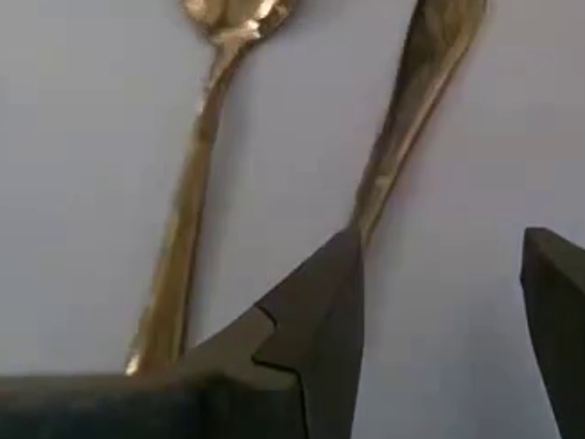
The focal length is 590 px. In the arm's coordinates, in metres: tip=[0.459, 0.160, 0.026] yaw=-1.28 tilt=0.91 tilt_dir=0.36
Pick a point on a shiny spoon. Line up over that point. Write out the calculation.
Shiny spoon: at (447, 15)
Going straight down, the gripper lands at: (439, 307)
Error right in the picture ≈ 0.007 m
Error up in the picture ≈ 0.080 m
Picture right, in the arm's axes = (cos(yaw), sin(yaw)) = (cos(-1.28), sin(-1.28)) = (0.287, -0.958)
Picture up, in the arm's axes = (-sin(yaw), cos(yaw)) = (0.958, 0.287)
Move = error right · picture right + error up · picture up = 0.007 · (0.287, -0.958) + 0.080 · (0.958, 0.287) = (0.079, 0.016) m
Target = tip + move = (0.459, 0.160) + (0.079, 0.016) = (0.538, 0.176) m
Length of the move = √(0.079² + 0.016²) = 0.081 m
Lined up before the move (within 0.02 m)? 0.081 ≥ 0.02, so no
